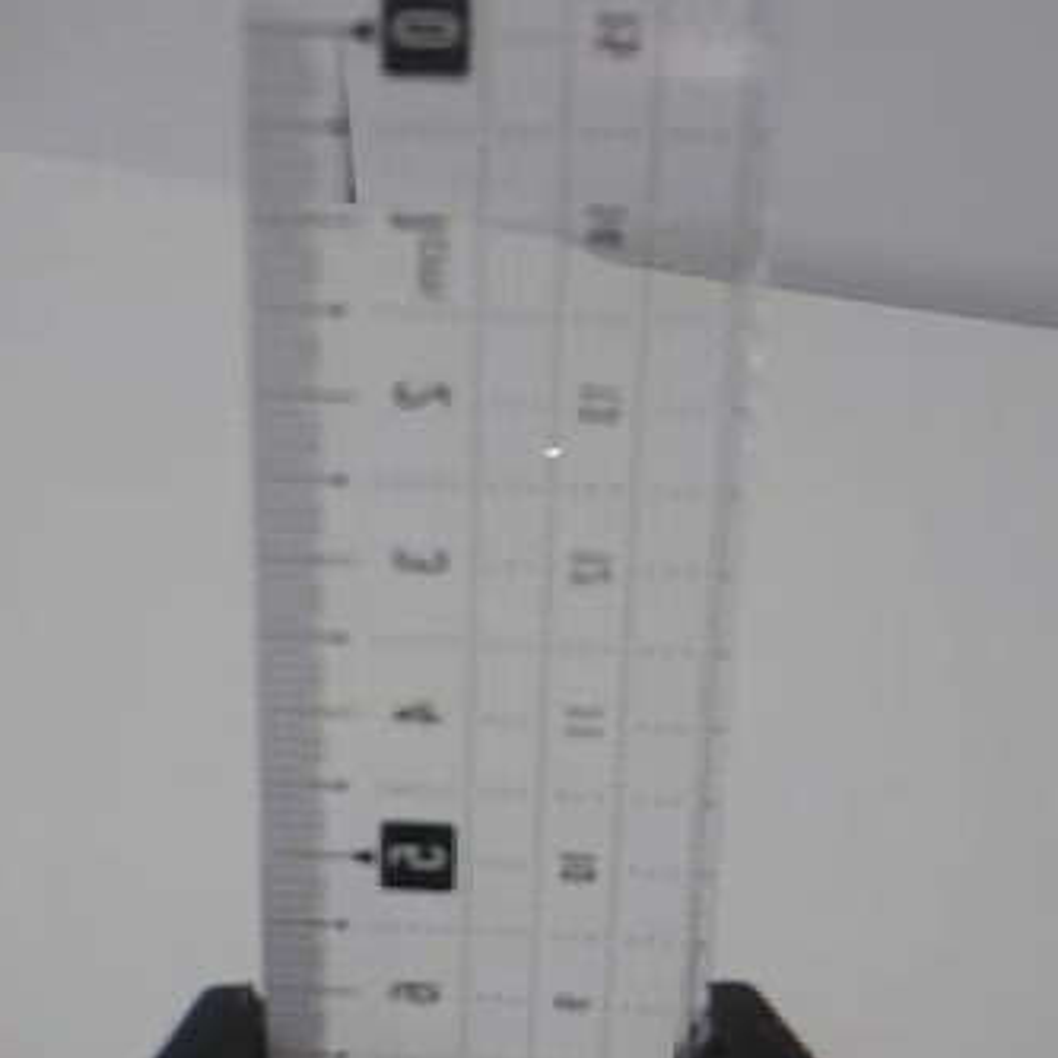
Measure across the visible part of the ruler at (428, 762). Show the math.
True size ≈ 3.0 cm
Opposite edges: (265, 762), (713, 762)
Apparent size = 713 - 265 = 448 px
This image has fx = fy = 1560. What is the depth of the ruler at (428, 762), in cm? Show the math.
Depth = focal length × true size / apparent size = 1560 × 3.0 / 448 = 10.4 cm
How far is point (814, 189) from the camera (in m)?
0.775
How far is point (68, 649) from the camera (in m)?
0.546
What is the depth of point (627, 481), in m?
0.099
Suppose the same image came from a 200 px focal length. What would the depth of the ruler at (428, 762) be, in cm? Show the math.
Depth = focal length × true size / apparent size = 200 × 3.0 / 448 = 1.3 cm
